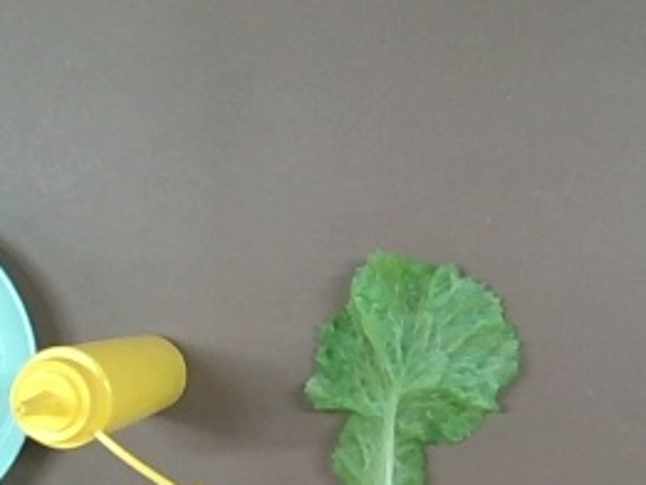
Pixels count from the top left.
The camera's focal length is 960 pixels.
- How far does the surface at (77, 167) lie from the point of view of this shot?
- 59.7 cm
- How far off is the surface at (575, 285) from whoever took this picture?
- 55.3 cm
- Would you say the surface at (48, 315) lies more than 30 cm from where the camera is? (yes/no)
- Yes
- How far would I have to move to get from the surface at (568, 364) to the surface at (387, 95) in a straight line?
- 19.0 cm
